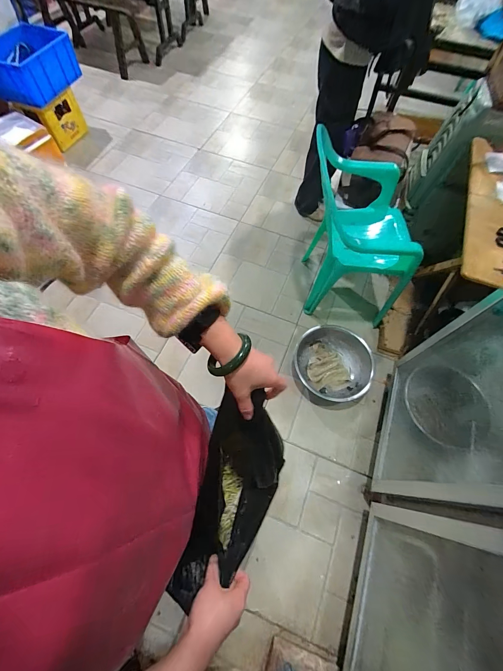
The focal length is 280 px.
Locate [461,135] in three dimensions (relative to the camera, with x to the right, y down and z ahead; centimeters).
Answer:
(98.2, -93.6, 132.5)

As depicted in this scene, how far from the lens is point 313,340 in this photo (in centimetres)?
148.9

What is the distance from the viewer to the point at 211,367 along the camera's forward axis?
40.9 cm

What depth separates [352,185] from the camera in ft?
5.223

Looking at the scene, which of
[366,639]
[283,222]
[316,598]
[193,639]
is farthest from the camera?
[283,222]

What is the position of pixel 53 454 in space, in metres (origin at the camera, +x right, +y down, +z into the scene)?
(-0.118, 0.071, 0.169)

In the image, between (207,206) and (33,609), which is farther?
(207,206)

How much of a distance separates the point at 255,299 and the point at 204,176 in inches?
46.48

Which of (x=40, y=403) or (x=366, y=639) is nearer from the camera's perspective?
(x=40, y=403)

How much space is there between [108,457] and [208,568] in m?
0.361

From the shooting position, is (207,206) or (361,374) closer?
(361,374)

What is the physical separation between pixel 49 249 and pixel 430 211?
185.1cm

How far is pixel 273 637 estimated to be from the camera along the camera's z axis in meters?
0.986

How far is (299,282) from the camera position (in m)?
1.728

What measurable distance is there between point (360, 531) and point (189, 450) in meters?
1.129

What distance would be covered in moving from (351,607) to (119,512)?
128.7cm

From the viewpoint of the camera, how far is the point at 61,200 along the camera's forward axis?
0.245m

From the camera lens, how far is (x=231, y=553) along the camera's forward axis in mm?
488

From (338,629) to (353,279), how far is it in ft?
5.160

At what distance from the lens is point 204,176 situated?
2.159m

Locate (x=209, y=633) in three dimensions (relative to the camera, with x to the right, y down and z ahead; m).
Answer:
(-0.054, 0.378, 0.360)

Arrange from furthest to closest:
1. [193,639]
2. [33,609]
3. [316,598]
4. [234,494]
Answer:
[316,598] > [234,494] > [193,639] > [33,609]

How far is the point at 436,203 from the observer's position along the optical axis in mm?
1514
